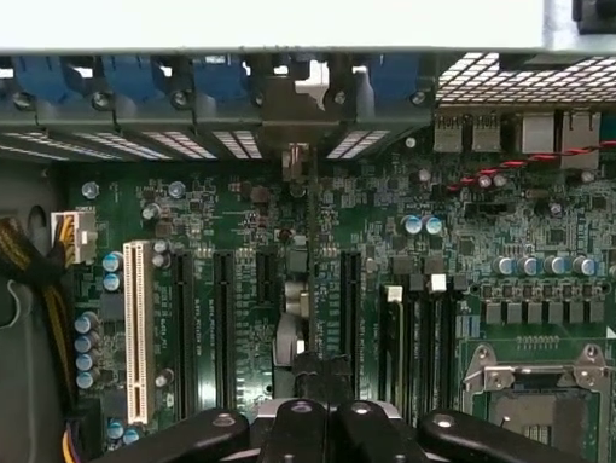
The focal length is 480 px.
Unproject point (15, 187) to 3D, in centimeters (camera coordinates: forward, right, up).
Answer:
(18.9, -12.0, 1.8)

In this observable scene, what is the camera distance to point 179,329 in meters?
0.225

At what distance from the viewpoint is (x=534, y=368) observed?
9.19 inches

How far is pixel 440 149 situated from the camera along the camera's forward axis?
0.213 metres

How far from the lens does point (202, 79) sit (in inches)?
4.26

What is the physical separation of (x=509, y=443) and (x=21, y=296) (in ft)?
0.587

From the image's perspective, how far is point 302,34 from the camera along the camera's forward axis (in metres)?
0.079

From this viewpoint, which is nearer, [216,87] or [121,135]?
[216,87]

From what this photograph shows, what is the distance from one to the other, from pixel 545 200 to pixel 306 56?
16.8 centimetres

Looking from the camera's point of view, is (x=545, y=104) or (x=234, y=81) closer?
(x=234, y=81)

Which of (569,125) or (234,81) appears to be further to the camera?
(569,125)

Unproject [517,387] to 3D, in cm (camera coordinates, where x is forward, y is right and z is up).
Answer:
(23.6, 10.3, -7.7)

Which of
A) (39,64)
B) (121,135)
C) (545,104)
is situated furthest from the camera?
(545,104)

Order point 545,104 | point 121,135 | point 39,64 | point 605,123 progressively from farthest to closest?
point 605,123 → point 545,104 → point 121,135 → point 39,64

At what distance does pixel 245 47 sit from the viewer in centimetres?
7.9

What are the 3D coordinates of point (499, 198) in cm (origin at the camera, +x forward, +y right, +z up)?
(23.2, 9.2, 1.6)

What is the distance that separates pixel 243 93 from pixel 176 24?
0.119ft

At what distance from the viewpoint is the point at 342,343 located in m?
0.231

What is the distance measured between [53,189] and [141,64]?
14.2 cm

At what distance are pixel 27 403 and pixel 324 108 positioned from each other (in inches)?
7.03

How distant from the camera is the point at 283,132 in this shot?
135 millimetres

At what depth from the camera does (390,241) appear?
23.1cm

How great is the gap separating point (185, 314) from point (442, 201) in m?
0.134
